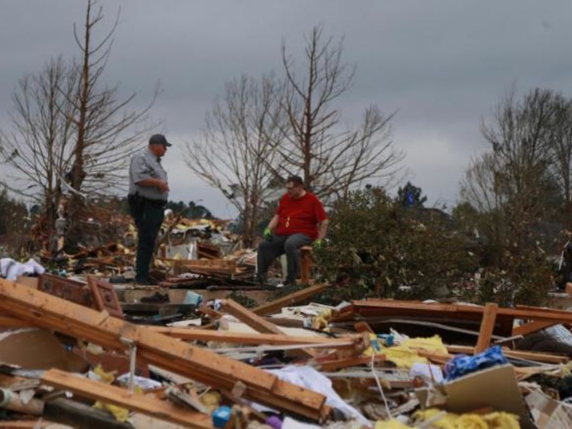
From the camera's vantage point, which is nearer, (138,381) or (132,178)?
(138,381)

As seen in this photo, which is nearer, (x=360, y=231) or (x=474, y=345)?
(x=474, y=345)

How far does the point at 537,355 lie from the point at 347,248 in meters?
4.50

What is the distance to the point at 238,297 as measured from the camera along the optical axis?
10145mm

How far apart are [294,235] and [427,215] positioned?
198 cm

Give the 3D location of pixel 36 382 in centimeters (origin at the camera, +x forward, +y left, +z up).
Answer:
(471, 137, -92)

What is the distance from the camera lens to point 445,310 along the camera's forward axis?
7.71m

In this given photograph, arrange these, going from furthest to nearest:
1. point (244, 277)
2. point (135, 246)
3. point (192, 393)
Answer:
point (135, 246) > point (244, 277) > point (192, 393)

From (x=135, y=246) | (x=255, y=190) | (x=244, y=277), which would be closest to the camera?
(x=244, y=277)

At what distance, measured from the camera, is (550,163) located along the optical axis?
33156 mm

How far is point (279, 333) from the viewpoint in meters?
6.73

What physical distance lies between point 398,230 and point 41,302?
6508 mm

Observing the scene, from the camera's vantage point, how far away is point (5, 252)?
17.5 m

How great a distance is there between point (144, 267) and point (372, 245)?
2.89 meters

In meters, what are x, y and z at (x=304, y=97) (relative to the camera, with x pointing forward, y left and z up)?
(22.94, -0.50, 3.12)

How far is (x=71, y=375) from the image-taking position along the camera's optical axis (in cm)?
460

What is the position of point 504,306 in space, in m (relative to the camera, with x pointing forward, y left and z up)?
(10.88, -2.77, -1.16)

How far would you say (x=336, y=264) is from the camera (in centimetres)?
1075

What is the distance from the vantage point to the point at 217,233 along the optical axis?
29.7 meters

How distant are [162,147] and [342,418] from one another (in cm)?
600

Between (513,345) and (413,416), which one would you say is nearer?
(413,416)

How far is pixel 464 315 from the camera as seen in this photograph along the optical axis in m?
7.76

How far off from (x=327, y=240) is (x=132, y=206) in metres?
2.50
